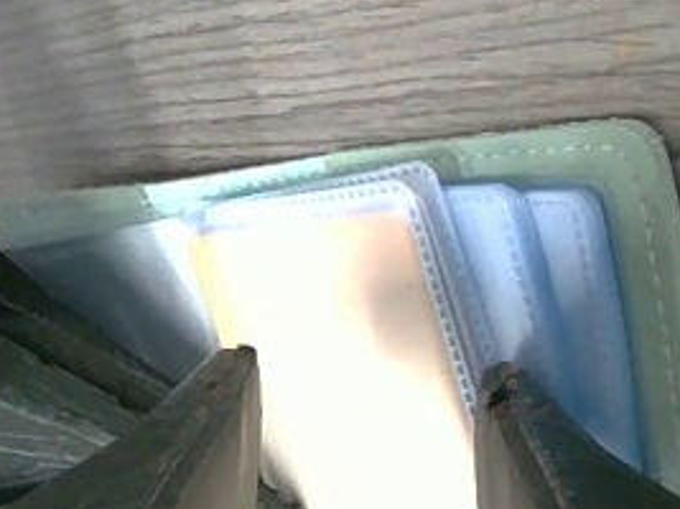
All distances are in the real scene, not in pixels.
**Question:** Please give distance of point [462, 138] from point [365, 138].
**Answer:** 2.2cm

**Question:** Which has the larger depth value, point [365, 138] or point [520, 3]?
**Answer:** point [365, 138]

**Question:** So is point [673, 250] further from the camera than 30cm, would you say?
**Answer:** no

